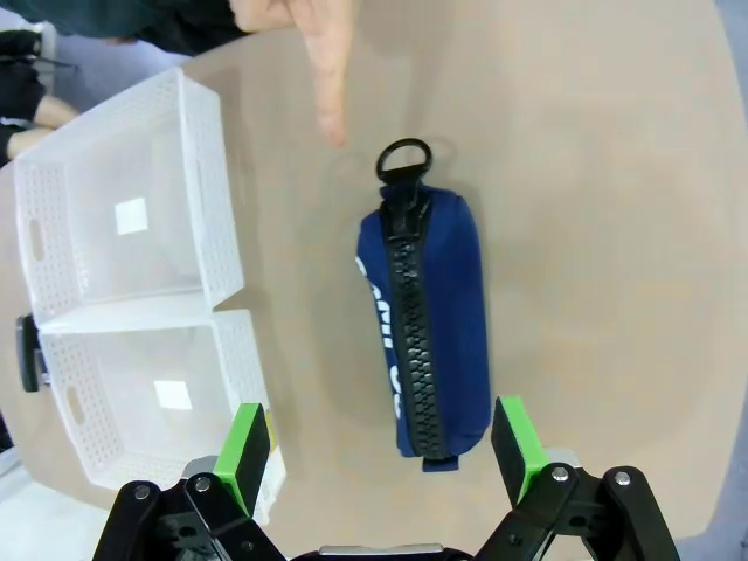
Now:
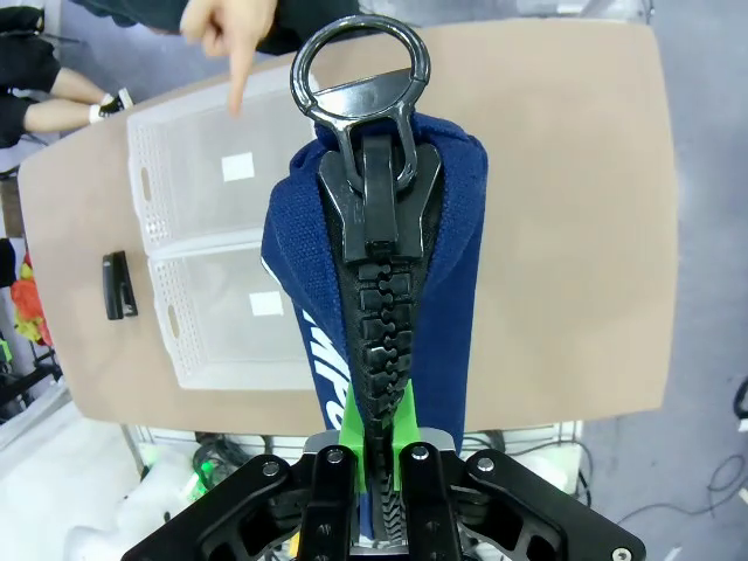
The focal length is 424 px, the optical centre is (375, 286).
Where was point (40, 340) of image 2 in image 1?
hidden
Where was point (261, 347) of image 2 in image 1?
[175, 445]
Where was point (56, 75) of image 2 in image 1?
[38, 102]
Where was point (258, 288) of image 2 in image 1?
[163, 375]
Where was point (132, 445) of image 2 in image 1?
hidden
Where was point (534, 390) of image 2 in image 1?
hidden
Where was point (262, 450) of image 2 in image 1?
hidden
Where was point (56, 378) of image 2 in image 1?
hidden
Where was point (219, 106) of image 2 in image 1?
[111, 138]
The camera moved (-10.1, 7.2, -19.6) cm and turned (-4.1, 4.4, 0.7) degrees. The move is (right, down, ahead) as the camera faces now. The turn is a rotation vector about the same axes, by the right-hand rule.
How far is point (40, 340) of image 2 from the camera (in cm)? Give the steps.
Match in image 1: hidden, so can't triangulate
Depth by eye ≈ 164.7 cm
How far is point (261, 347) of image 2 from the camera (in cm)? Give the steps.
Match in image 1: (175, 445)
Lens distortion: too large to triangulate
Depth by eye ≈ 65.0 cm
